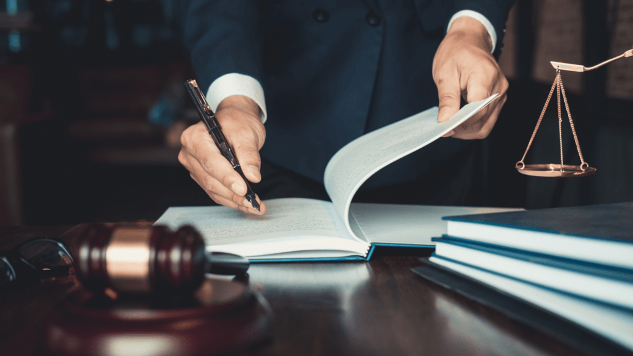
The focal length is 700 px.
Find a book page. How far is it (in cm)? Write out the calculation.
Pixel: (261, 226)
Edges: (156, 222), (342, 222)
Apparent size = 342 - 156 = 186 px
Physical size ≈ 18.9 cm
Depth = focal length * physical size / apparent size = 700 * 18.9 / 186 = 71.1 cm
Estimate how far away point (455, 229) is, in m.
0.58
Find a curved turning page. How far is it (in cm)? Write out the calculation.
Pixel: (386, 153)
Edges: (326, 190), (496, 94)
Apparent size = sqrt((496 - 326)^2 + (190 - 94)^2) = 195 px
Physical size ≈ 19.1 cm
Depth = focal length * physical size / apparent size = 700 * 19.1 / 195 = 68.6 cm
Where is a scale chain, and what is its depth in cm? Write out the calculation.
Pixel: (559, 116)
Edges: (557, 69), (562, 170)
Apparent size = sqrt((562 - 557)^2 + (170 - 69)^2) = 101 px
Physical size ≈ 10.1 cm
Depth = focal length * physical size / apparent size = 700 * 10.1 / 101 = 70.0 cm
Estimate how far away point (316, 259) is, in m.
0.62
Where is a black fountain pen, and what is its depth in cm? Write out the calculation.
Pixel: (217, 135)
Edges: (187, 80), (259, 211)
Apparent size = sqrt((259 - 187)^2 + (211 - 80)^2) = 149 px
Physical size ≈ 15.7 cm
Depth = focal length * physical size / apparent size = 700 * 15.7 / 149 = 73.8 cm
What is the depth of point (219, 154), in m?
0.73
